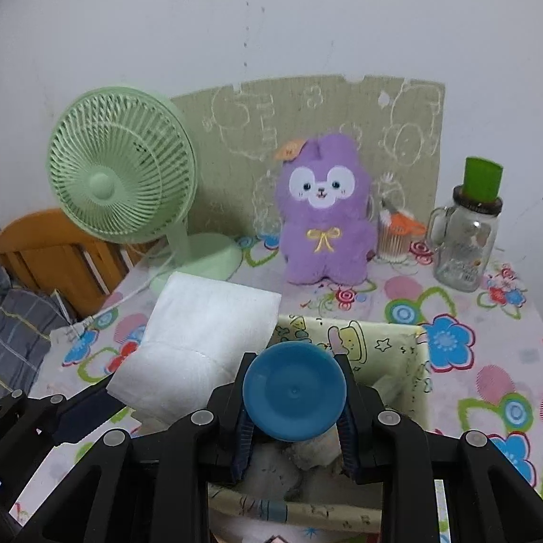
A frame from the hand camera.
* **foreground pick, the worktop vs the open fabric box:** The open fabric box
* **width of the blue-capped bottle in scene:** 2.8 cm
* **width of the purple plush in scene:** 12.8 cm
